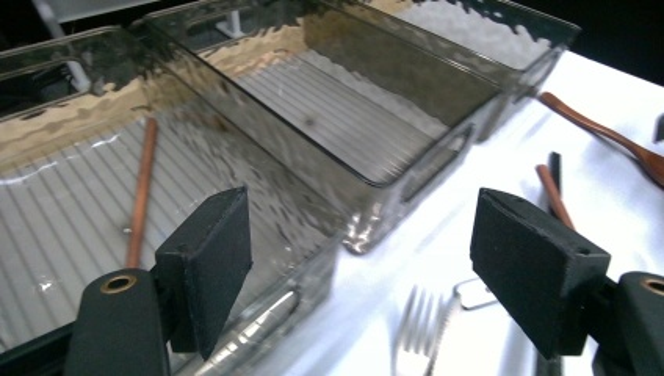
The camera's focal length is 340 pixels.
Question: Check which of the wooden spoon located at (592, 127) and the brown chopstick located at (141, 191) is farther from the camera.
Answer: The wooden spoon

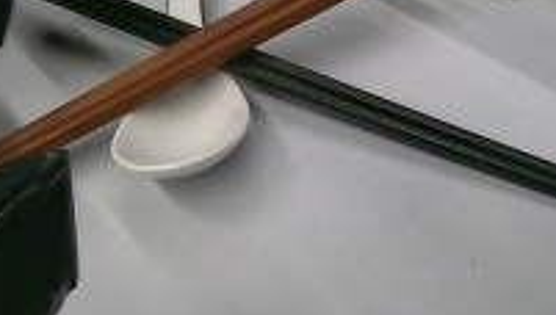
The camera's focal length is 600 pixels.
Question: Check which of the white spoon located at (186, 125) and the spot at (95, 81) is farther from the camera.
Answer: The spot at (95, 81)

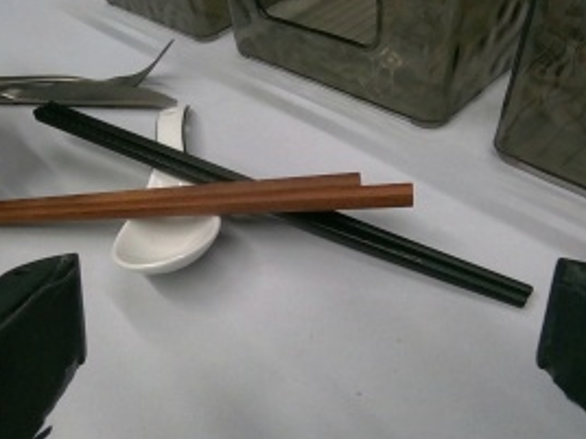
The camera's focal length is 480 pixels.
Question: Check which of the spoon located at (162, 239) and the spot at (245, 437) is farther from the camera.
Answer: The spoon located at (162, 239)

